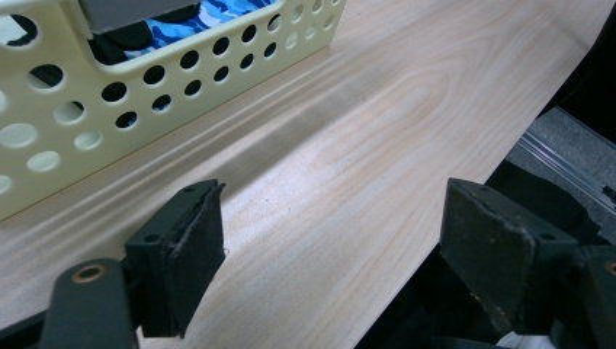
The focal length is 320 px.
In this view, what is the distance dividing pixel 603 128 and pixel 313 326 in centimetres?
143.7

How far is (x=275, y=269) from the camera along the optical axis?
128 millimetres

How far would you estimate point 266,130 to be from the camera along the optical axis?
0.162 meters

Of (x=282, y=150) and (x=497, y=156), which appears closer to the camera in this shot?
(x=282, y=150)

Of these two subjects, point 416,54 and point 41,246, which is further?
point 416,54

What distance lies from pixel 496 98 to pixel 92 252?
0.807 ft

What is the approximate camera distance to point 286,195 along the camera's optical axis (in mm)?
146

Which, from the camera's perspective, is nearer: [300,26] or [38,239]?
[38,239]

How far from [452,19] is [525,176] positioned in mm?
187

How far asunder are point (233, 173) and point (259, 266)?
0.146 feet

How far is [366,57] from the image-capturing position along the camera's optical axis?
21.0 cm

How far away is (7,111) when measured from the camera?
86 millimetres

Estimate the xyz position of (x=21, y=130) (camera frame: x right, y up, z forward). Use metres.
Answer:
(-0.087, 0.013, 0.094)

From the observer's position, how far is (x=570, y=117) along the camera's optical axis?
1199 millimetres

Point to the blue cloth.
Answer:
(218, 15)

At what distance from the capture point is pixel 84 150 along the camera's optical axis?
0.382 feet

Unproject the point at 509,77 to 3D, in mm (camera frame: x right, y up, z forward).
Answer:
(149, 72, 232)

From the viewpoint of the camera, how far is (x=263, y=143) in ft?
0.518
